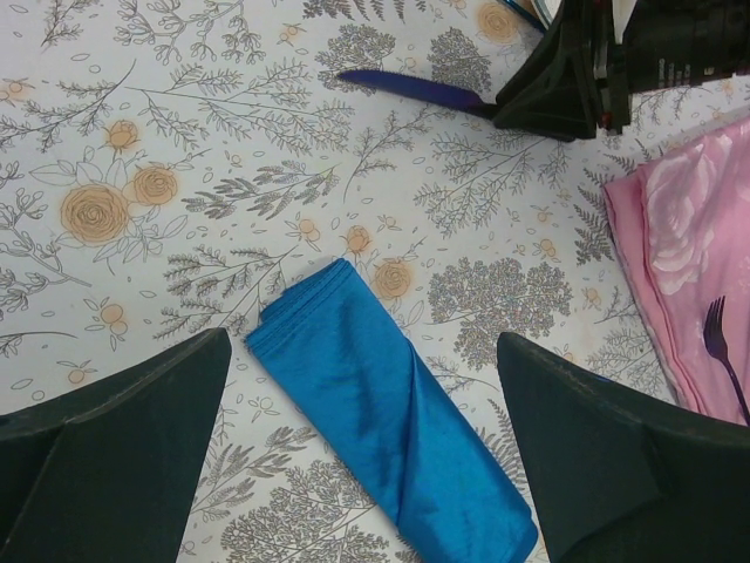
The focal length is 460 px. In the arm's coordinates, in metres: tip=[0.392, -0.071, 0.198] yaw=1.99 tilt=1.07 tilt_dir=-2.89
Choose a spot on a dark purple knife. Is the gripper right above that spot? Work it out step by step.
Dark purple knife: at (457, 99)
Going straight down, the gripper lands at: (293, 352)
Gap right in the image ≈ 0.128 m
Gap up in the image ≈ 0.209 m
Image right, in the arm's axes = (cos(yaw), sin(yaw)) = (cos(1.99), sin(1.99)) = (-0.407, 0.913)
Image up, in the arm's axes = (-sin(yaw), cos(yaw)) = (-0.913, -0.407)
Move = gap right × image right + gap up × image up = 0.128 × (-0.407, 0.913) + 0.209 × (-0.913, -0.407) = (-0.243, 0.032) m
Goal = tip + move = (0.392, -0.071) + (-0.243, 0.032) = (0.149, -0.039) m
Distance to move = √((-0.243)² + 0.032²) = 0.245 m
Lined up (within 0.02 m)? 0.245 ≥ 0.02, so no
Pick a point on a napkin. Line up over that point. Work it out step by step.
Napkin: at (326, 339)
Going straight down, the gripper lands at: (293, 352)
Gap right in the image ≈ 0.022 m
Gap up in the image ≈ 0.009 m
Image right, in the arm's axes = (cos(yaw), sin(yaw)) = (cos(1.99), sin(1.99)) = (-0.407, 0.913)
Image up, in the arm's axes = (-sin(yaw), cos(yaw)) = (-0.913, -0.407)
Move = gap right × image right + gap up × image up = 0.022 × (-0.407, 0.913) + 0.009 × (-0.913, -0.407) = (-0.017, 0.016) m
Goal = tip + move = (0.392, -0.071) + (-0.017, 0.016) = (0.375, -0.055) m
Distance to move = √((-0.017)² + 0.016²) = 0.023 m
Lined up already (within 0.02 m)? 0.023 ≥ 0.02, so no
